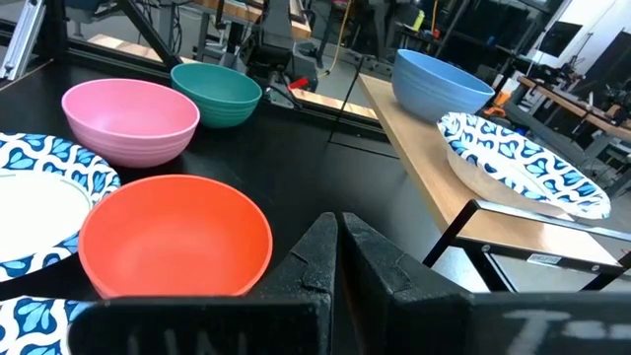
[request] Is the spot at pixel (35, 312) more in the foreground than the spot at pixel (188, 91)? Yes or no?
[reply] Yes.
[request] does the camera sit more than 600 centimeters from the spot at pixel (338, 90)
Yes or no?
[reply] No.
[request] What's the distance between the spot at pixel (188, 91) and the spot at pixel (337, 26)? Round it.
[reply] 338 centimeters.
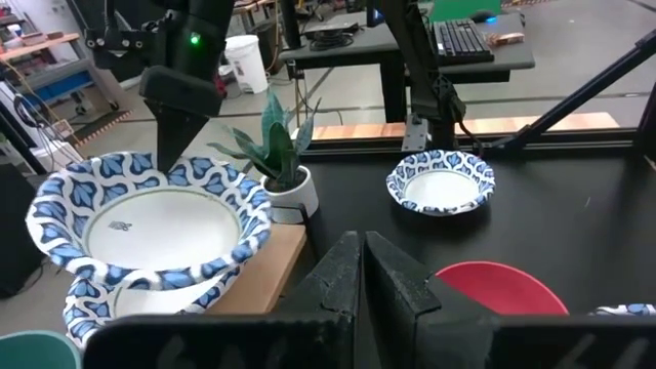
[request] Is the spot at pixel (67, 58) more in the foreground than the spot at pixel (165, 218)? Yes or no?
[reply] No.
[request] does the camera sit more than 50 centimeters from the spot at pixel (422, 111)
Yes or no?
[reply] Yes.
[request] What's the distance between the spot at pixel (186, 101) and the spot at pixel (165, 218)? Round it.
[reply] 14 centimeters.
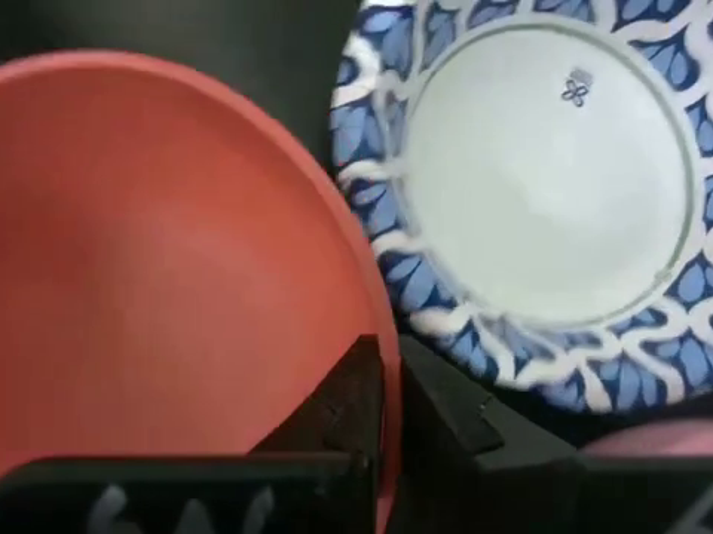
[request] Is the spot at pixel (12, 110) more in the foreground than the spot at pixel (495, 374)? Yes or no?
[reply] Yes.
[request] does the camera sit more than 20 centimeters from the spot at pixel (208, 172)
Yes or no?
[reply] No.
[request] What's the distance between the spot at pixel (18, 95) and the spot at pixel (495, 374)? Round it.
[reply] 15 centimeters.
